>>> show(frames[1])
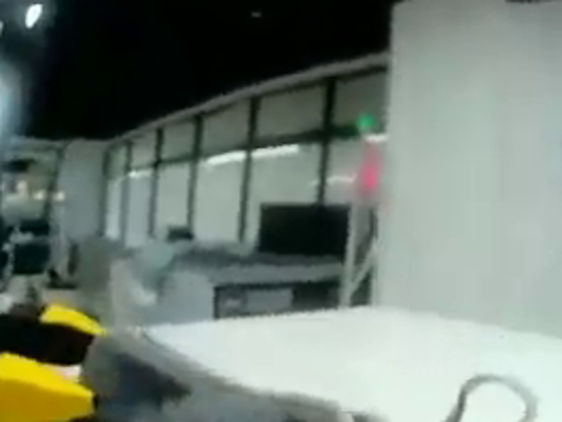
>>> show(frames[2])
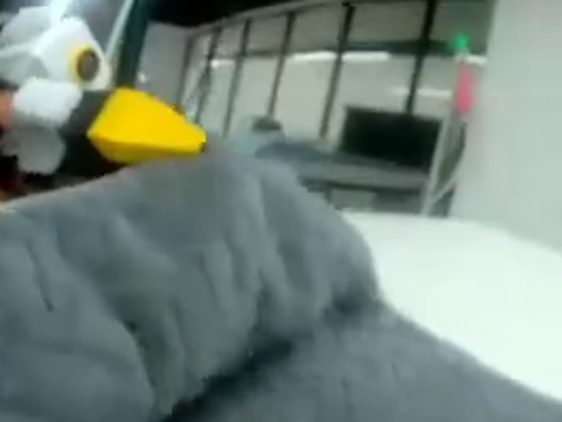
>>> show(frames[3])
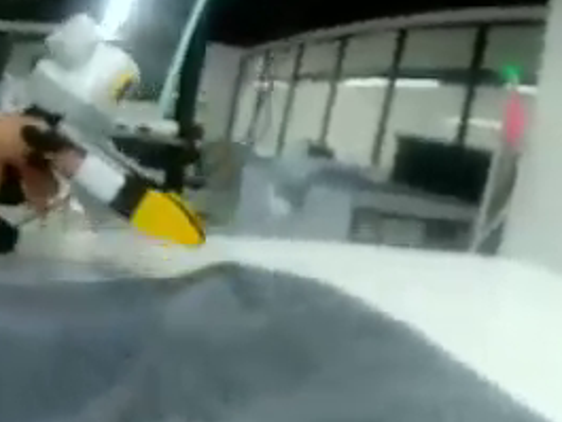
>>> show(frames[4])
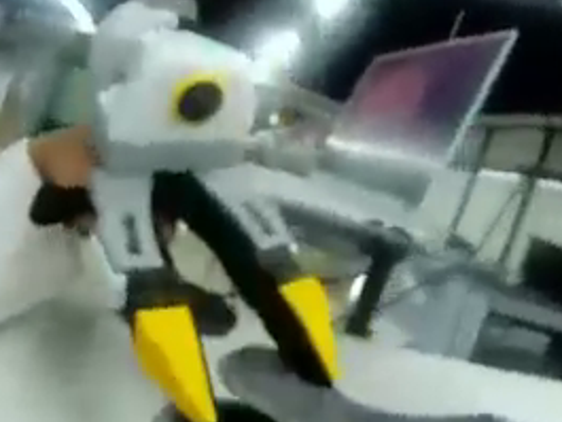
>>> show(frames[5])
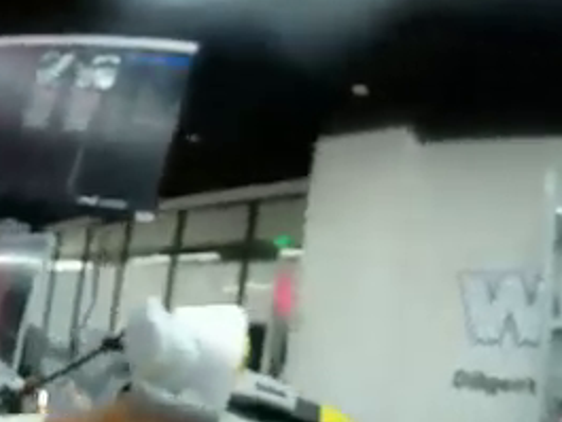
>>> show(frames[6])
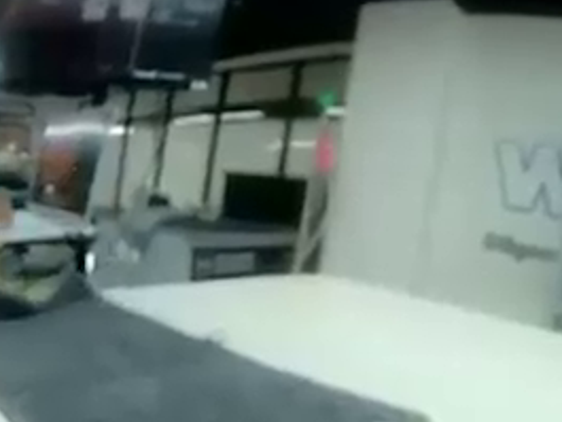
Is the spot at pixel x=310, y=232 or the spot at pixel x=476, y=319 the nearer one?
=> spot at pixel x=476, y=319
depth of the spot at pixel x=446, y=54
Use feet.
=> 9.4
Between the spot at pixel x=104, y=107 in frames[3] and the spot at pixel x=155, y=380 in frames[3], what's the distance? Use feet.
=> 0.7
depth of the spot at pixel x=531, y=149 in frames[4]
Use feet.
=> 13.4
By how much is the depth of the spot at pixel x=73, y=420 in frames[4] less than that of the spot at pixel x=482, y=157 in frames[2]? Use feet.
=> 7.4
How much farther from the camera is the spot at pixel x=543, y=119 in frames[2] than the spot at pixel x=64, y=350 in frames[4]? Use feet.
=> 6.4
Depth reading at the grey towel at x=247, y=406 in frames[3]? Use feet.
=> 0.7
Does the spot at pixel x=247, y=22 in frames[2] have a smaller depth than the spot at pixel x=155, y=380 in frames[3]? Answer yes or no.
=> no
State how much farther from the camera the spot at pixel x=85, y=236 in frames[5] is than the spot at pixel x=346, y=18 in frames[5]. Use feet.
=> 10.8
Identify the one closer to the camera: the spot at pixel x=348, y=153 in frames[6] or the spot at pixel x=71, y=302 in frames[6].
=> spot at pixel x=71, y=302 in frames[6]
